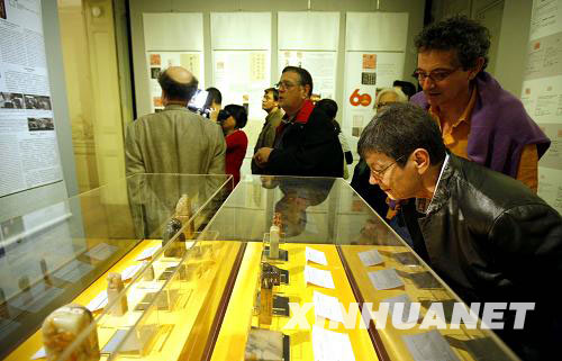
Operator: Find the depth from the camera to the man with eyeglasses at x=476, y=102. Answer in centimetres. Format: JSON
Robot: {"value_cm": 103.0}
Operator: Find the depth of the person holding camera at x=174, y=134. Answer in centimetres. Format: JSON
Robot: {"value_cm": 142.8}
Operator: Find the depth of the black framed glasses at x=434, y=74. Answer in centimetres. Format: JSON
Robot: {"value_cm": 101.0}
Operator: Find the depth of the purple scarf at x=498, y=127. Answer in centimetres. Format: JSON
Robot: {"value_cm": 97.7}
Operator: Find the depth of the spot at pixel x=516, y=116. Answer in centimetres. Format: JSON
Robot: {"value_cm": 96.7}
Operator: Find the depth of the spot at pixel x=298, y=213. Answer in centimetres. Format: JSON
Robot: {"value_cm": 165.2}
